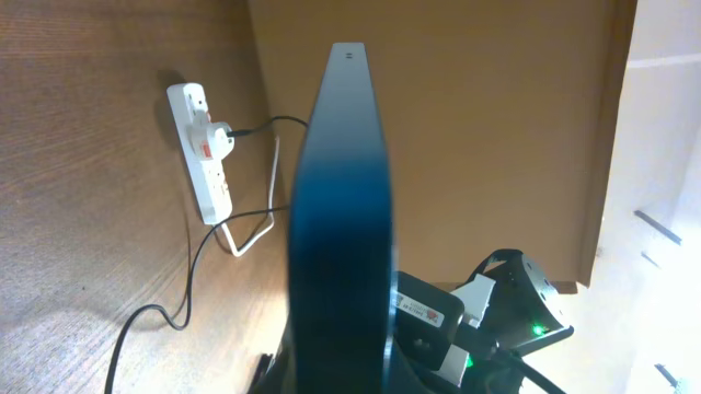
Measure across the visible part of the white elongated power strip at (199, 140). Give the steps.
Physical size ≈ 20.4 cm
Edges: (183, 85), (222, 220)
Apparent size = √((222 - 183)² + (220 - 85)²) = 141 px
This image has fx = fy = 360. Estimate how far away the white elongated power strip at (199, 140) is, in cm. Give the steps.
Depth = focal length × physical size / apparent size = 360 × 20.4 / 141 = 52.1 cm
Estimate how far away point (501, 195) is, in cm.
88.7
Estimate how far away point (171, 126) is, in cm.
47.6
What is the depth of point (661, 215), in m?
2.50
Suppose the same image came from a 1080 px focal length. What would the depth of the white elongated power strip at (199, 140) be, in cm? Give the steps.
Depth = focal length × physical size / apparent size = 1080 × 20.4 / 141 = 156.3 cm
